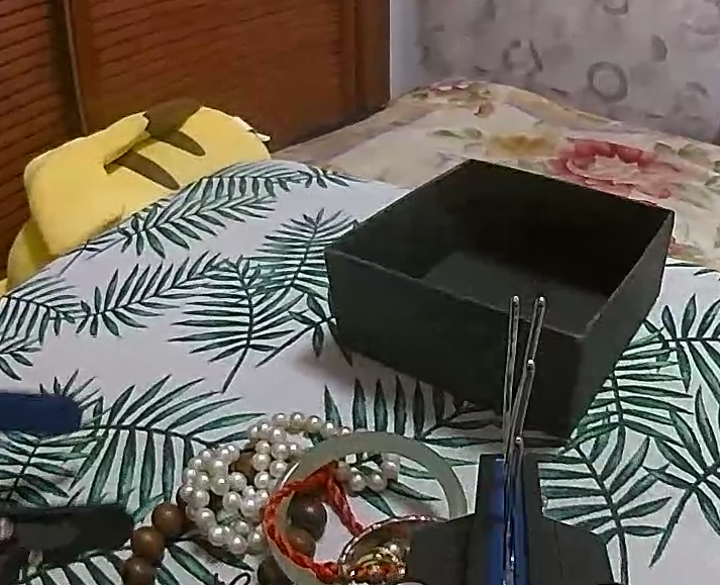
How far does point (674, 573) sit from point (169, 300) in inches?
12.26

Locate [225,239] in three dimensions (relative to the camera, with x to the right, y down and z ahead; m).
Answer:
(-0.095, -0.037, 0.430)

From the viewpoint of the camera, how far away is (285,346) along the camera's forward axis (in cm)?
32.4

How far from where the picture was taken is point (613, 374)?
27.8 cm

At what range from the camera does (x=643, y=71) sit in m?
1.893

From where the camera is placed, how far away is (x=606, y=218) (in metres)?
0.316

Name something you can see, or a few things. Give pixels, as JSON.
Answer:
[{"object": "red cord bracelet", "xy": [310, 510]}, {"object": "black box", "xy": [500, 287]}]

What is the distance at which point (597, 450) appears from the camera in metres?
0.241

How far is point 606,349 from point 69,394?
27.4cm

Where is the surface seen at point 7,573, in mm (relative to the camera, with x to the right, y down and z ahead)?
(-107, 76, 146)

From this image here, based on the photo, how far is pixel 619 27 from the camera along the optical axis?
187.0cm

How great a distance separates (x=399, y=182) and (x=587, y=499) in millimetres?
938

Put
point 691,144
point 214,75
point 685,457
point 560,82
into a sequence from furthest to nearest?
point 560,82 > point 691,144 > point 214,75 > point 685,457

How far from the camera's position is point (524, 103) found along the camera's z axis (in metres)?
1.446

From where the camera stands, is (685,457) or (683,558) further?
(685,457)

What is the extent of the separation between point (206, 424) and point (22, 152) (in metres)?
0.823

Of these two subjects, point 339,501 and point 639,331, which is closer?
point 339,501

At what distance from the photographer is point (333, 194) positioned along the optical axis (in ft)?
1.534
